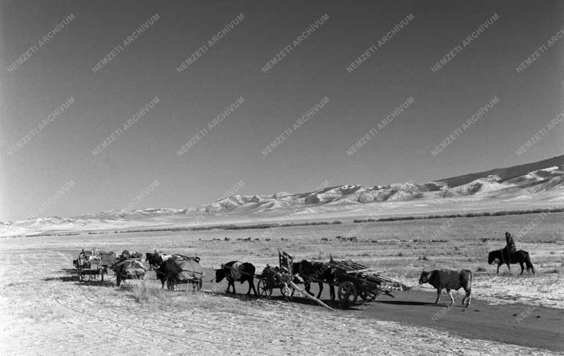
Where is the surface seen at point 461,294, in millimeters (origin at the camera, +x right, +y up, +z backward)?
(6537, -4215, -16094)

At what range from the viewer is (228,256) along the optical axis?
3391cm

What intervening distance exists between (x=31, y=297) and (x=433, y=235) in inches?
1832

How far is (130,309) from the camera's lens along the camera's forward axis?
1331cm

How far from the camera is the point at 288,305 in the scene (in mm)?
14383

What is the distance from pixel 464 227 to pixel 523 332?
55880 millimetres

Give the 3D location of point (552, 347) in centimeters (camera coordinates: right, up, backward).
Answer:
(562, -351, -919)

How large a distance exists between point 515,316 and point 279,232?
66.5 metres

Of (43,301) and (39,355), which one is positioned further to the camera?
(43,301)

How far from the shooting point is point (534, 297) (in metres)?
14.6

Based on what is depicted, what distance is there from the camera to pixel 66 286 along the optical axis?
18250 mm

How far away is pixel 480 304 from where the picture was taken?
13.9m

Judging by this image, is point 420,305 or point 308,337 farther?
point 420,305

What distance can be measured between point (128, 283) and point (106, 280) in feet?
9.95

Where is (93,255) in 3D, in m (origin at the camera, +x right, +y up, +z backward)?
(-9.74, -4.01, -22.92)

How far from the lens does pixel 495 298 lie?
14.8 metres

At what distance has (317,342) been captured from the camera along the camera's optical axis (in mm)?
9695

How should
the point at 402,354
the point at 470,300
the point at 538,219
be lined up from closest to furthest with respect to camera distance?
the point at 402,354, the point at 470,300, the point at 538,219

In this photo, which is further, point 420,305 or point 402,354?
point 420,305

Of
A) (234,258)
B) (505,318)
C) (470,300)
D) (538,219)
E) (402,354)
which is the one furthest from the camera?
(538,219)

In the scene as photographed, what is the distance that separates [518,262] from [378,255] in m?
10.9

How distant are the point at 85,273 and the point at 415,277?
14.7m

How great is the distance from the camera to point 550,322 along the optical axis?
1135 centimetres
